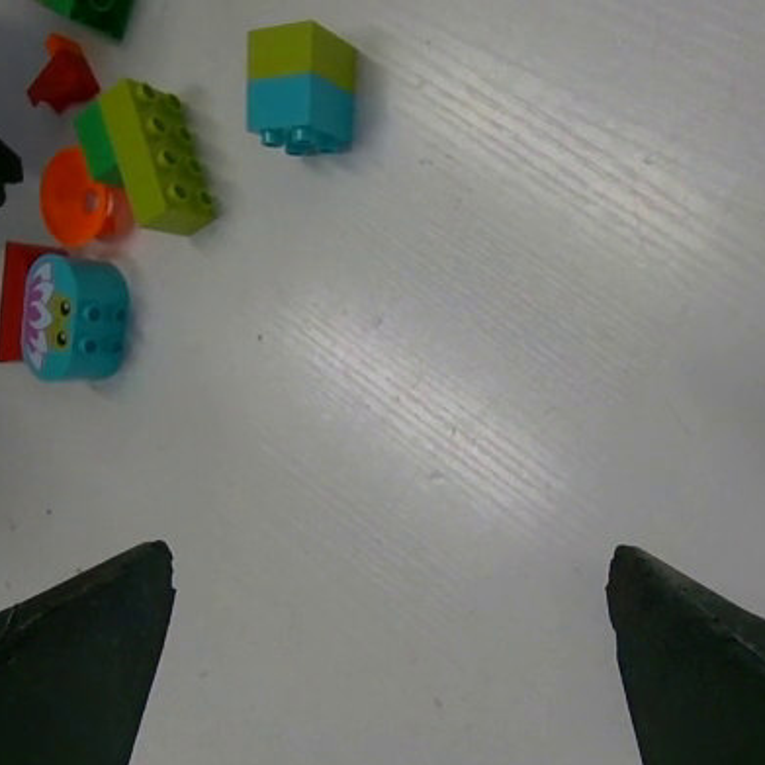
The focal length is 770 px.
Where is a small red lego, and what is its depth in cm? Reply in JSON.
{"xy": [67, 83], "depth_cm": 37.8}
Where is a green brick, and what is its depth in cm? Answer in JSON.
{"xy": [306, 47], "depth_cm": 29.2}
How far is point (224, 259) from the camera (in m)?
0.361
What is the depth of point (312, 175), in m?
0.333
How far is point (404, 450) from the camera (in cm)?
32.9
